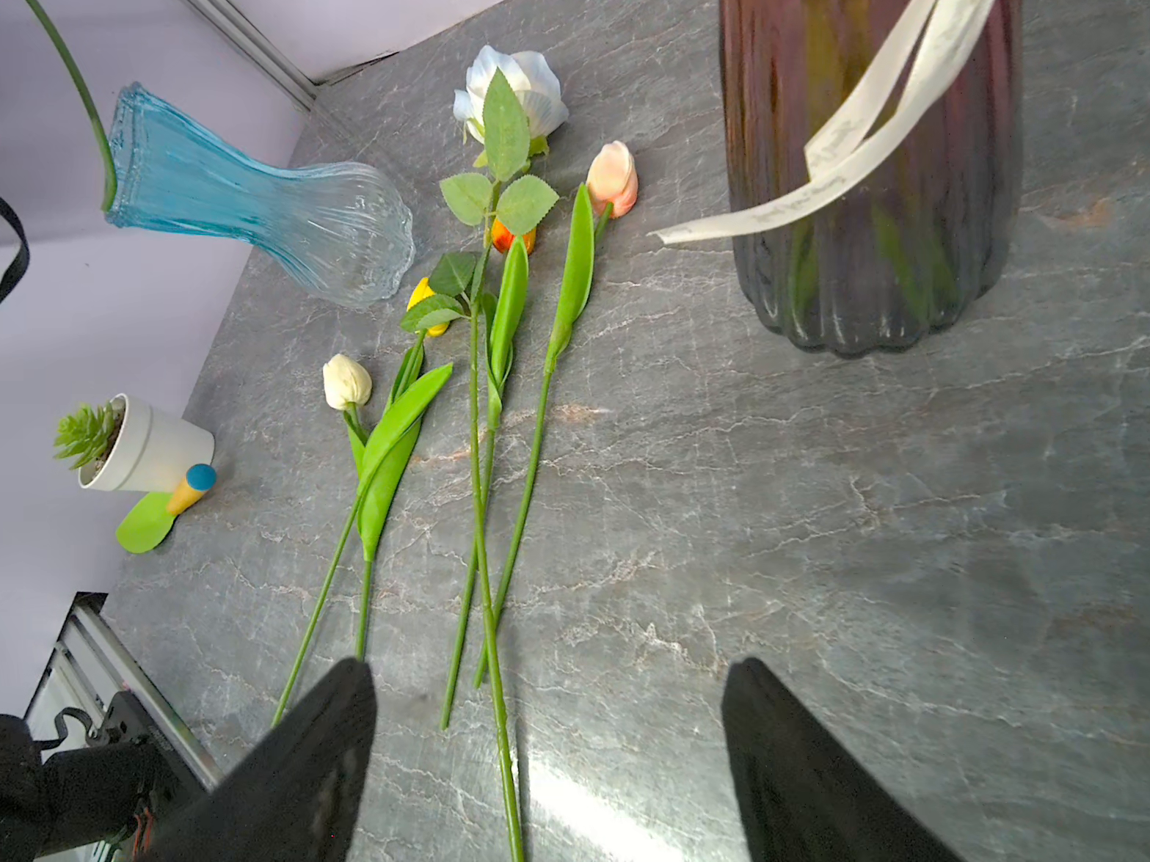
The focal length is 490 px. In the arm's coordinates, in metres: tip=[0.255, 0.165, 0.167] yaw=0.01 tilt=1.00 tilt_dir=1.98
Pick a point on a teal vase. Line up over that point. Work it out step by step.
Teal vase: pixel (262, 202)
Going straight down, the gripper lands at: (731, 666)
Gap right in the picture ≈ -0.259 m
Gap up in the picture ≈ 0.279 m
Picture right, in the arm's axes = (cos(yaw), sin(yaw)) = (cos(0.01), sin(0.01)) = (1.000, 0.010)
Picture up, in the arm's axes = (-sin(yaw), cos(yaw)) = (-0.010, 1.000)
Move = gap right * picture right + gap up * picture up = -0.259 * (1.000, 0.010) + 0.279 * (-0.010, 1.000) = (-0.262, 0.276) m
New position = tip + move = (0.255, 0.165) + (-0.262, 0.276) = (-0.007, 0.441) m
Length of the move = sqrt((-0.262)^2 + 0.276^2) = 0.381 m
Lined up before moving (within 0.02 m)? 0.381 >= 0.02, so no
